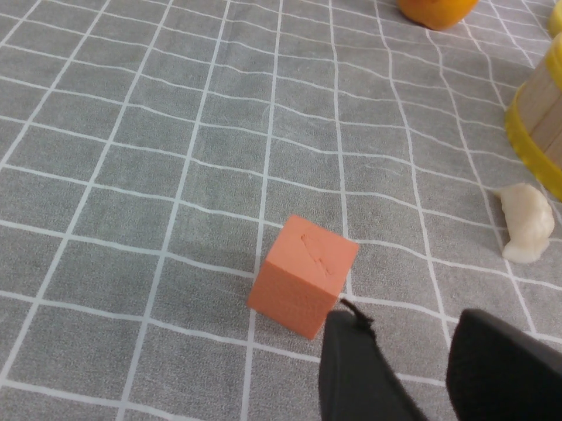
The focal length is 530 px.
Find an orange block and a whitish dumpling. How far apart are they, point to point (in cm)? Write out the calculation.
Orange block: pixel (302, 275), depth ≈ 22.5 cm
Whitish dumpling: pixel (525, 222), depth ≈ 30.8 cm
Difference in the image plane ≈ 14.6 cm
Depth difference = 30.8 - 22.5 = 8.3 cm
Total distance = √(difference in the image plane² + depth difference²) = √(14.6² + 8.3²) = 16.8 cm
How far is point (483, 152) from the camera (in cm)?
38.3
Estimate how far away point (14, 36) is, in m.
0.38
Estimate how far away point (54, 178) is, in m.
0.28
